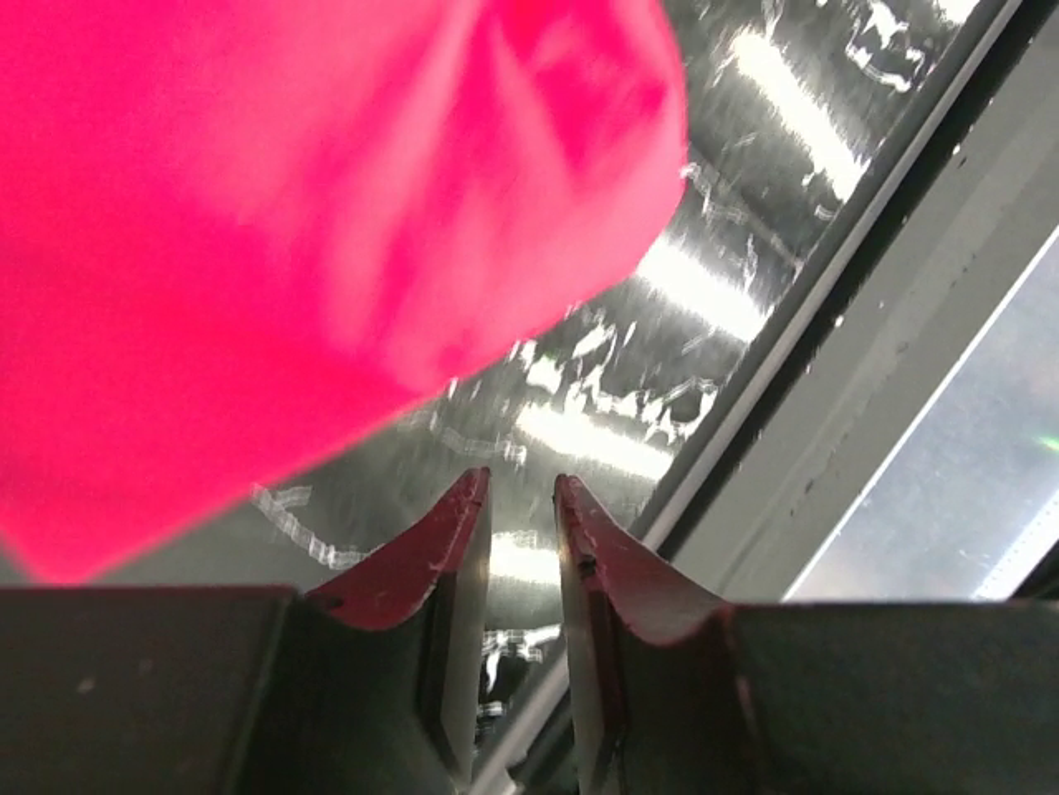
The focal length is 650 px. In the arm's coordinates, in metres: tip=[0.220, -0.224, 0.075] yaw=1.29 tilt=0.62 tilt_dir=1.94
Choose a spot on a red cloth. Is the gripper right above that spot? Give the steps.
Red cloth: at (285, 214)
Where the gripper would land: (420, 375)
Gap right in the picture ≈ -0.036 m
Gap up in the picture ≈ 0.057 m
Picture right, in the arm's axes = (cos(yaw), sin(yaw)) = (cos(1.29), sin(1.29)) = (0.277, 0.961)
Picture up, in the arm's axes = (-sin(yaw), cos(yaw)) = (-0.961, 0.277)
Move = gap right × picture right + gap up × picture up = -0.036 × (0.277, 0.961) + 0.057 × (-0.961, 0.277) = (-0.065, -0.019) m
New position = tip + move = (0.220, -0.224) + (-0.065, -0.019) = (0.155, -0.243) m
Distance to move = √((-0.065)² + (-0.019)²) = 0.068 m
Lined up (within 0.02 m)? 0.068 ≥ 0.02, so no
